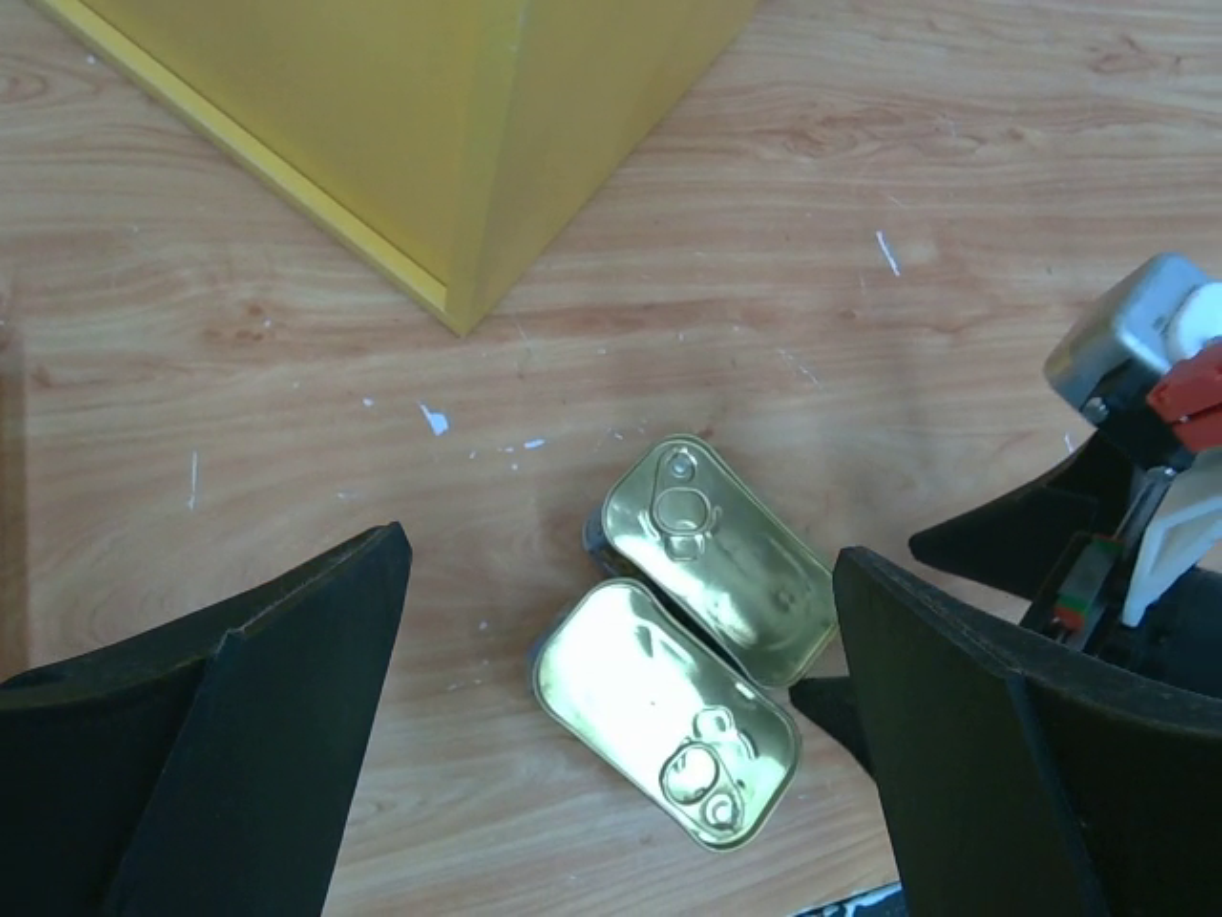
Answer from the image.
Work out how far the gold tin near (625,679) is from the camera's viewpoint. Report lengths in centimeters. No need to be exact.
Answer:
26 cm
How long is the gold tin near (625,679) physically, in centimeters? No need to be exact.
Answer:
10 cm
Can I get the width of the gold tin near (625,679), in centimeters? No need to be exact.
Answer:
5 cm
